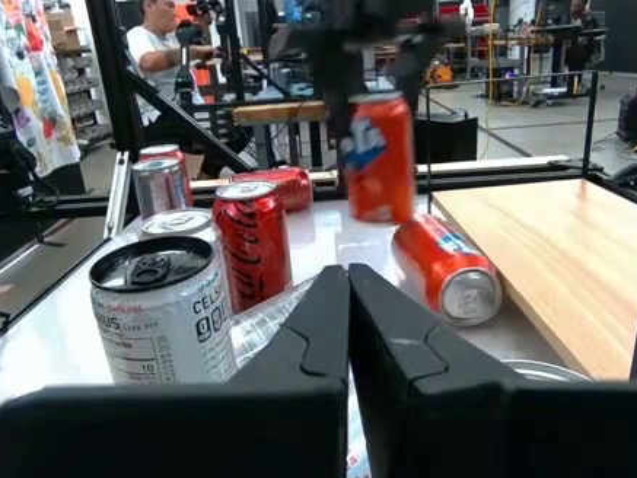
From the end effector fingertips to the red cola can at column 254, row 242 it is thirty centimetres.
